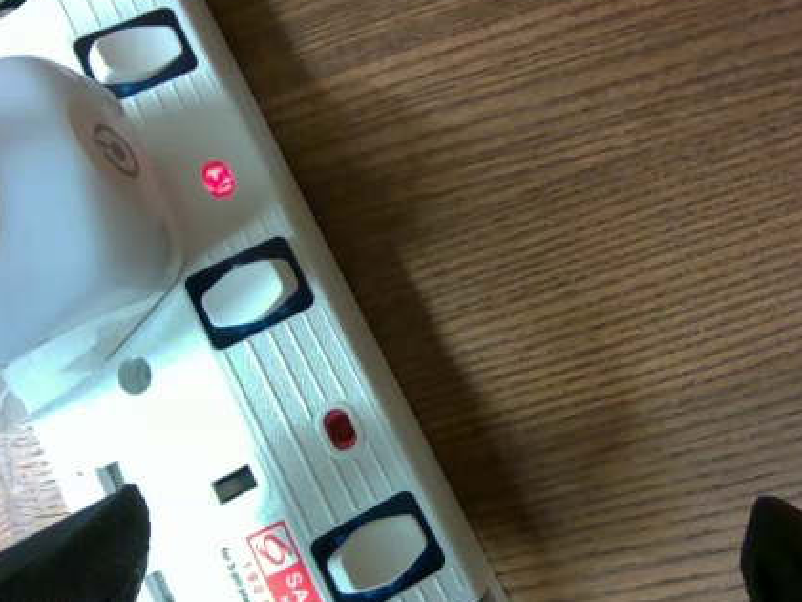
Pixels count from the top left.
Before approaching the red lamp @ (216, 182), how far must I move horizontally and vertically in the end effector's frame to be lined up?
4.4 centimeters left, 4.2 centimeters up.
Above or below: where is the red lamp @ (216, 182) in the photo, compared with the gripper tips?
Above.
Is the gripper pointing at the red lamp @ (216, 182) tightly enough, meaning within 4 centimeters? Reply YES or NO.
NO.
